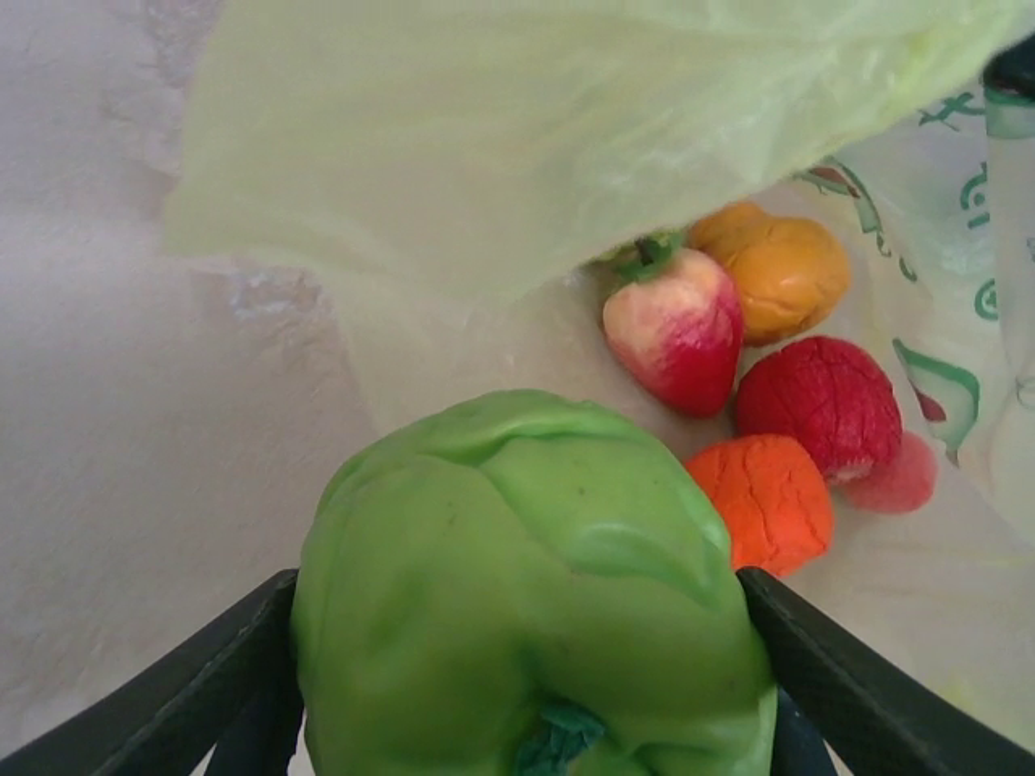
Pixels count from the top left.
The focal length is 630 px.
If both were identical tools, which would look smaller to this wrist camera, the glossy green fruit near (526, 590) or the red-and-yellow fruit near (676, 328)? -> the red-and-yellow fruit
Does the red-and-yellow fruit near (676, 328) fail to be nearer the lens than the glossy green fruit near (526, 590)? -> yes
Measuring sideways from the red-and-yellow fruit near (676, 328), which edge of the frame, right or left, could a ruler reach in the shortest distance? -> right
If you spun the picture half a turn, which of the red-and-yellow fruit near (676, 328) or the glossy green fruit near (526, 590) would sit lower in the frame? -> the red-and-yellow fruit
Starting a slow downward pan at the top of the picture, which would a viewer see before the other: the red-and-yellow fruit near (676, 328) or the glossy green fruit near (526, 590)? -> the red-and-yellow fruit
